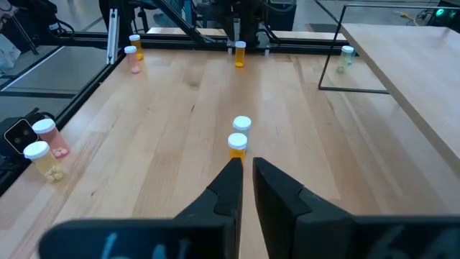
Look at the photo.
Prompt: What's the sideways correction so the jaws line up with the red-pink medicine bottle at column 44, row 126, in centimeters?
Response: 28.3 to the left

Prompt: What's the forward offset of the red-pink medicine bottle at column 44, row 126 from the fingertips along the tool axis, in centimeters?
Response: 21.6

Prompt: In this picture, the white cap at column 36, row 150 is left of the gripper or right?
Response: left

Prompt: In the direction the gripper is pointing, how far off is the white cap at column 36, row 150, in centimeters?
Response: 17.2

